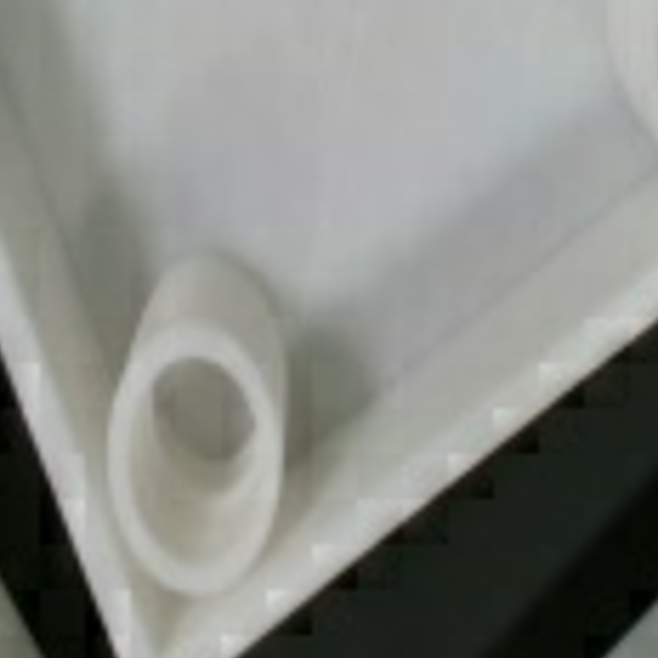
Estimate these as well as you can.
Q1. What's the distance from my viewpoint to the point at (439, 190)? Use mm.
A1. The camera is 197 millimeters from the point at (439, 190).

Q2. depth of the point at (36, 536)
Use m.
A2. 0.215 meters, roughly.

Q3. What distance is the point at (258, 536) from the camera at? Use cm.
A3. Looks like 18.6 centimeters.

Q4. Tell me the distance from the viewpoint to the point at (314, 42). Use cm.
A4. It's 19.1 centimeters away.

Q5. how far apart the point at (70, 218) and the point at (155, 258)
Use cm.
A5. About 1.8 centimeters.

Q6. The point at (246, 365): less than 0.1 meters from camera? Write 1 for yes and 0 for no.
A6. 0

